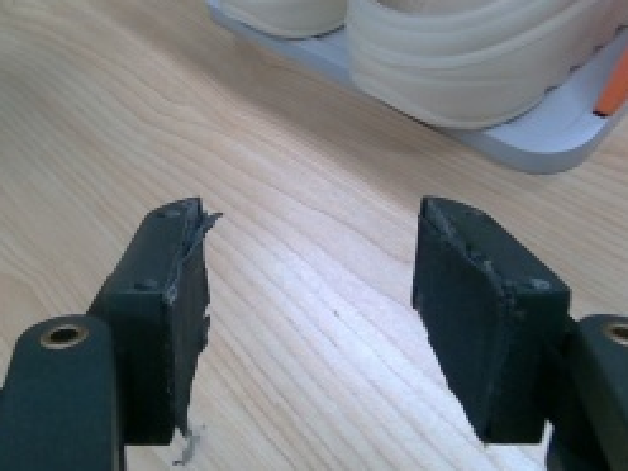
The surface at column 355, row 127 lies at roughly 261 mm from the camera.
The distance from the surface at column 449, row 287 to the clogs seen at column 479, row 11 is 139 mm.
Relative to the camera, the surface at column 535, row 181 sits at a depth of 228 mm.
